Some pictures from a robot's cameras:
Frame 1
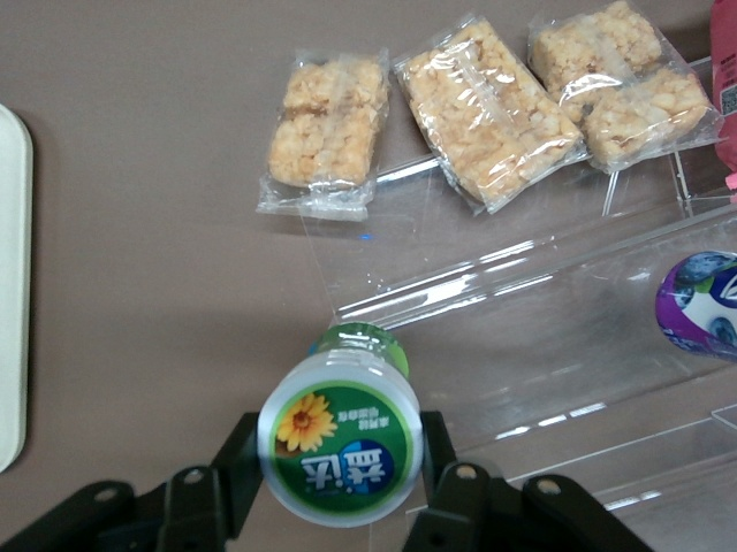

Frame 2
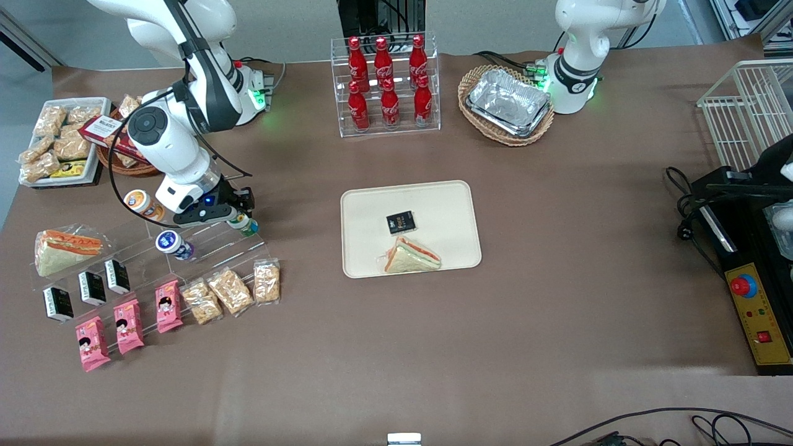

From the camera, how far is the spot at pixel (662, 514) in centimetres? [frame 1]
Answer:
Roughly 30.9 centimeters.
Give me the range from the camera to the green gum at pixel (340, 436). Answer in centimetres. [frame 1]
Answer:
Roughly 14.0 centimeters.
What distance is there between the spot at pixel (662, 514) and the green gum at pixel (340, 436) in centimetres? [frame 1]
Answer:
Roughly 29.6 centimeters.
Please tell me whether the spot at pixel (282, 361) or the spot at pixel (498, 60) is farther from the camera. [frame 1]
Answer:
The spot at pixel (282, 361).
